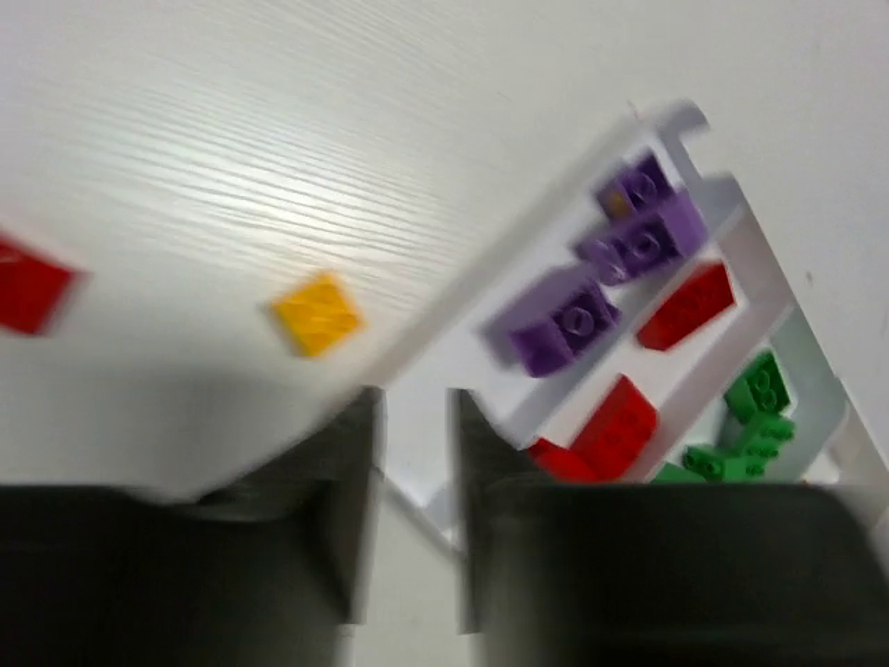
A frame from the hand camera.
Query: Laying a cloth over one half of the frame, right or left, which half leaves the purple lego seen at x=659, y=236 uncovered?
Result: Left
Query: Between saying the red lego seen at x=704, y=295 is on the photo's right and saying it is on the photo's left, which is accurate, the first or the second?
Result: The first
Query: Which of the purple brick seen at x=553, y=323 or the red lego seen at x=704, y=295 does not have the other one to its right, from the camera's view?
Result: The red lego
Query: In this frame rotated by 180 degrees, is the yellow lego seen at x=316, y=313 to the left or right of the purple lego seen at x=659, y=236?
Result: Right
